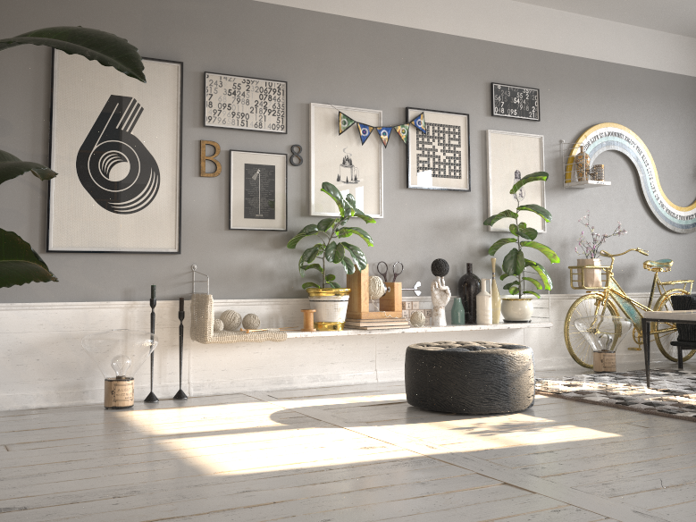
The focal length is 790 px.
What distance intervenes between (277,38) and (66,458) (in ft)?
10.5

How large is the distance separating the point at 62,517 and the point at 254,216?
2969 millimetres

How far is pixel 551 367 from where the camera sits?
21.2 ft

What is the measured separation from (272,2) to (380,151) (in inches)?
51.2

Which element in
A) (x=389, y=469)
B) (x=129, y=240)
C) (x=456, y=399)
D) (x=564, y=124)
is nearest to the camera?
(x=389, y=469)

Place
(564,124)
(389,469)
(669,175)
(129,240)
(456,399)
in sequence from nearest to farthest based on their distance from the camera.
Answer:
(389,469) → (456,399) → (129,240) → (564,124) → (669,175)

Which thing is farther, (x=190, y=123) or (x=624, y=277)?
(x=624, y=277)

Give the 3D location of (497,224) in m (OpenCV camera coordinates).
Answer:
(1.17, -0.29, 6.23)

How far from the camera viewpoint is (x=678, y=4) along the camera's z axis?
21.5 feet

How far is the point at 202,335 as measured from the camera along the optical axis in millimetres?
4782

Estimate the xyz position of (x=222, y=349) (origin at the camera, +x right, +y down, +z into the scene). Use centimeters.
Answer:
(-81, 56, 512)

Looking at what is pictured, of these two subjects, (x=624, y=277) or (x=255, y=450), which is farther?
(x=624, y=277)

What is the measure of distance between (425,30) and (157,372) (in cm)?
320

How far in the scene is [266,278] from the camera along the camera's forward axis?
5.28 metres

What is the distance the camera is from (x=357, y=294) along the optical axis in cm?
537

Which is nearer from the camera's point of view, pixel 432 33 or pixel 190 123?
pixel 190 123

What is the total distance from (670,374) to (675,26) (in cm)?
326

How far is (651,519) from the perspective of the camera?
96.8 inches

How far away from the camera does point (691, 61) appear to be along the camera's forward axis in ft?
24.5

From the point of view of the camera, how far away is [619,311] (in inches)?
271

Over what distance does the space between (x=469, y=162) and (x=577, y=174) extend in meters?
1.08

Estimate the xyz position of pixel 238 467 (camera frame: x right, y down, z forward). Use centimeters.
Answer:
(-42, 80, 312)

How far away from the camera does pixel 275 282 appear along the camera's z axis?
531cm
